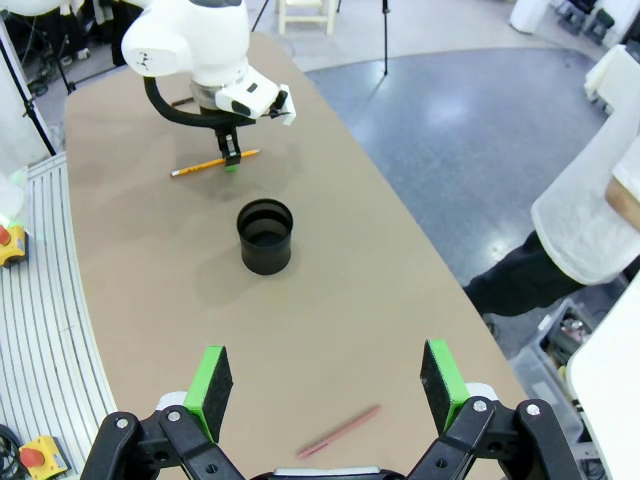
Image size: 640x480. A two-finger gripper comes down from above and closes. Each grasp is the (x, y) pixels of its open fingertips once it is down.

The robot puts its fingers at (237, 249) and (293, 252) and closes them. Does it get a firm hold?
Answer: Yes

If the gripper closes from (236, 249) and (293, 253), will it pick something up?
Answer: Yes

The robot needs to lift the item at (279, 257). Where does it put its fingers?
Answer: [[235, 248], [294, 255]]

